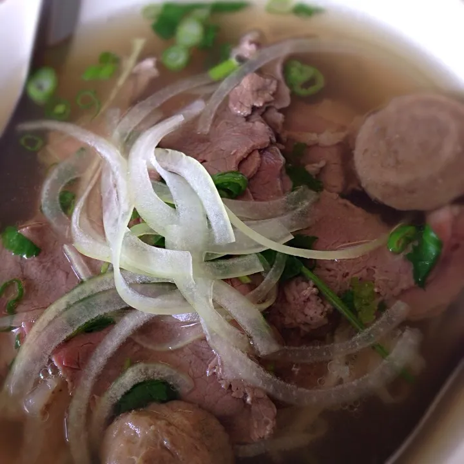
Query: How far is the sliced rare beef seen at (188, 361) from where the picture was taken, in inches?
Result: Roughly 7.2 in.
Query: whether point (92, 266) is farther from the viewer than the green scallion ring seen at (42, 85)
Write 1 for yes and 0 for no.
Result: 0
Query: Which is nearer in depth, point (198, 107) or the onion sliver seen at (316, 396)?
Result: The onion sliver seen at (316, 396) is in front.
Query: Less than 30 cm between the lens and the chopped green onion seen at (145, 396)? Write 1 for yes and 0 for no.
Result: 1
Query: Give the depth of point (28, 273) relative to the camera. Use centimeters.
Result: About 19.1 cm.
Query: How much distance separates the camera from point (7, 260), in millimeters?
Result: Depth: 193 mm.
